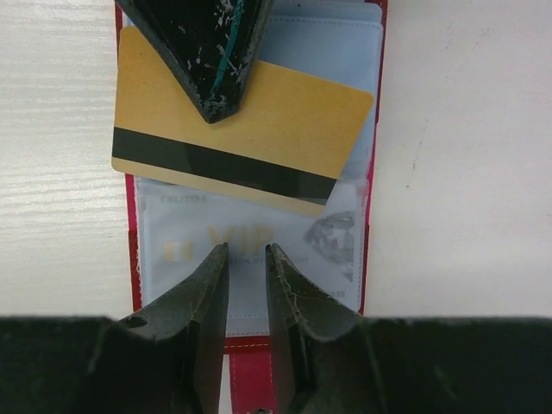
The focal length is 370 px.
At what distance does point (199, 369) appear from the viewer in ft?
0.22

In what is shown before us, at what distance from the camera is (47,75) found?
0.13m

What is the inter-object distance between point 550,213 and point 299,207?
0.425 feet

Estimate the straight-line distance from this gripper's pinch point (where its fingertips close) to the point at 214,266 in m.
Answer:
0.04

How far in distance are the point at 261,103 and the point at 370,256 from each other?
8.9 cm

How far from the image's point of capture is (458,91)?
0.549 feet

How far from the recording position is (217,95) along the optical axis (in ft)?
0.38

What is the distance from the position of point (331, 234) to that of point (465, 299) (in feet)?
0.27

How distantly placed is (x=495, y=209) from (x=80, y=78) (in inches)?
7.47

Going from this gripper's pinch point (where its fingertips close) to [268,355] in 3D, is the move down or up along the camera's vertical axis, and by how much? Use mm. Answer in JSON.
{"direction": "down", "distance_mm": 49}

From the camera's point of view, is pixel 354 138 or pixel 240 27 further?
pixel 354 138

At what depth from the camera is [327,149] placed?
13.7 cm

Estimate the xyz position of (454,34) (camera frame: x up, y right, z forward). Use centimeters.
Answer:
(7.3, 7.5, 16.2)

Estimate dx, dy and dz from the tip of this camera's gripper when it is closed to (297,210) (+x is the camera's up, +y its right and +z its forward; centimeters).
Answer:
(1.6, 2.0, 0.0)

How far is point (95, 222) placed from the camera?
147mm

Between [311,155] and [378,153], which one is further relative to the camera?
[378,153]

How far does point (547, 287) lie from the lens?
0.20 metres

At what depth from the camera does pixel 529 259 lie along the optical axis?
0.19 metres

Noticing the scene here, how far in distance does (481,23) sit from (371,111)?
6.4 centimetres

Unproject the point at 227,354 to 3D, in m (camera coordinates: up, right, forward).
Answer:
(-0.064, -0.022, 0.162)

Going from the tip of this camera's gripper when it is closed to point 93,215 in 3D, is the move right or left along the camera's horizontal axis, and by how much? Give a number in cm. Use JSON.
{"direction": "left", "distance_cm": 6.2}

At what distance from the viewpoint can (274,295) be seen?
0.347ft

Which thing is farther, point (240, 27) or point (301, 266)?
point (301, 266)

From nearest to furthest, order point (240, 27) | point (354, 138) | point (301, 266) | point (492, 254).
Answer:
point (240, 27)
point (354, 138)
point (301, 266)
point (492, 254)

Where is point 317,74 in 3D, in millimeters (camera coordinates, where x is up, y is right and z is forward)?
(51, 16, 144)

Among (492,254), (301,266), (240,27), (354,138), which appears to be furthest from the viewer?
(492,254)

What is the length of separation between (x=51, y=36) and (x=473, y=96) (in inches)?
6.87
